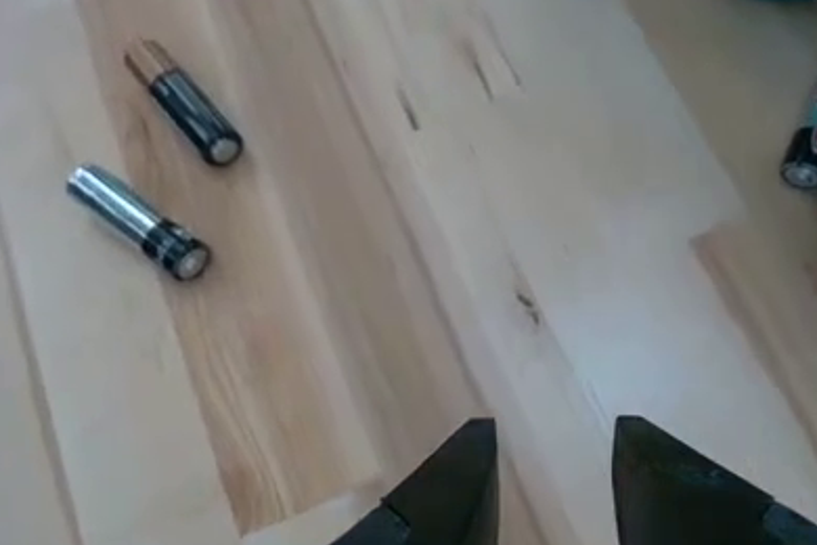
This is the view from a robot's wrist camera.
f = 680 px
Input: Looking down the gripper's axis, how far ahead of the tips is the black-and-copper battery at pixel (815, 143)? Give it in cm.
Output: 11.0 centimetres
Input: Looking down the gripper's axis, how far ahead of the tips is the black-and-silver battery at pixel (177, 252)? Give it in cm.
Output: 10.2 centimetres
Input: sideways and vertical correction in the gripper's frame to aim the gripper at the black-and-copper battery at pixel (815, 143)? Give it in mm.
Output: 85 millimetres to the right, then 39 millimetres up
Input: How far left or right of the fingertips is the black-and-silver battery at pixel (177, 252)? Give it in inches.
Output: 4.1 inches to the left
